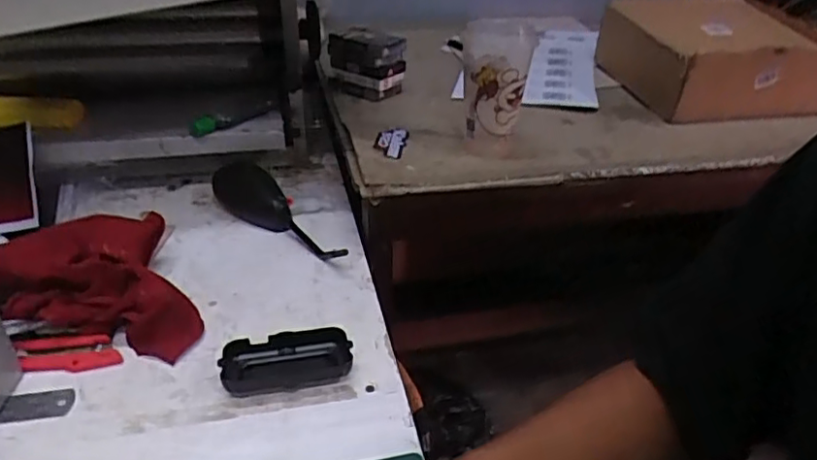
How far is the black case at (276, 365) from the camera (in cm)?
53.8
